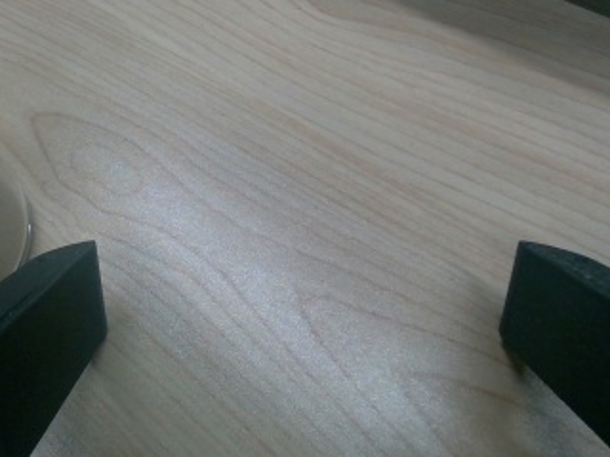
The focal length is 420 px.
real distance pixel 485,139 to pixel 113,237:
13.4 cm
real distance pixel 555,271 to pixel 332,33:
13.4 cm
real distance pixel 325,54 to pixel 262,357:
12.0 cm
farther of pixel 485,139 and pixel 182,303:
Pixel 485,139
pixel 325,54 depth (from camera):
16.9 cm
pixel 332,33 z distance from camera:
17.4 cm
